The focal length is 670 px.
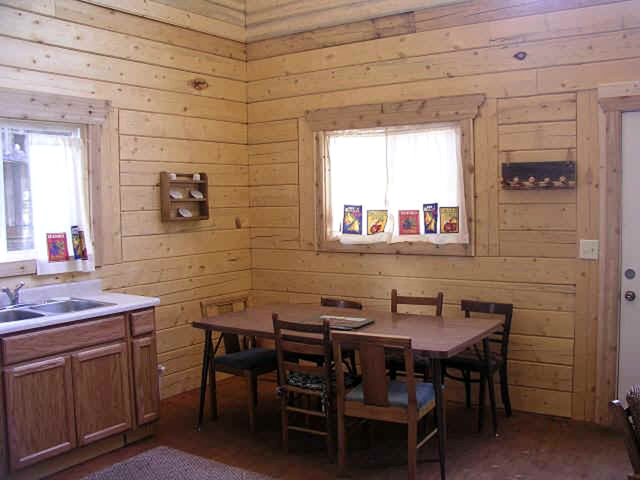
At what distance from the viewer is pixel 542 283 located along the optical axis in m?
4.52

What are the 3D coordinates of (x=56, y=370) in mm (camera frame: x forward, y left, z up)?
(3701, 1448, -715)

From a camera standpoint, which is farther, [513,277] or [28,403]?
[513,277]

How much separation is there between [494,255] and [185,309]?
239cm

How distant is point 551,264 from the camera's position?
14.7ft

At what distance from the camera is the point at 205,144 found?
5449 millimetres

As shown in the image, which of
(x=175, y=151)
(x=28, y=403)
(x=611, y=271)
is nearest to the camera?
(x=28, y=403)

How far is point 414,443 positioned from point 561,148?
86.3 inches

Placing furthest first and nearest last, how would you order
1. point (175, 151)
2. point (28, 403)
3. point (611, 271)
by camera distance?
point (175, 151), point (611, 271), point (28, 403)

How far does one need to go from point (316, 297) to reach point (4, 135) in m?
2.61

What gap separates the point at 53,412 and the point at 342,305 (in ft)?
6.79

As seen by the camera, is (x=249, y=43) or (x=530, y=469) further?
(x=249, y=43)

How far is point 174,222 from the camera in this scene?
519cm

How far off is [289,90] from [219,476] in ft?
10.4

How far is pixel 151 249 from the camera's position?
16.4ft

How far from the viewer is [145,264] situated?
496 cm

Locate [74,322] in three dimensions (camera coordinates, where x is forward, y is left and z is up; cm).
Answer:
(380, 138, -47)

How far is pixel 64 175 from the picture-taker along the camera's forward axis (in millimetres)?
4430

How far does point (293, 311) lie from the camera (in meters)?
4.64

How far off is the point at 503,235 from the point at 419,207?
26.2 inches

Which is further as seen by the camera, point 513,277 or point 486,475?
point 513,277

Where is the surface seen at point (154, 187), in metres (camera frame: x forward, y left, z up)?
(5.03, 1.24, 0.39)

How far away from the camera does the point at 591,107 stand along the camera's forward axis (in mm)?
4273
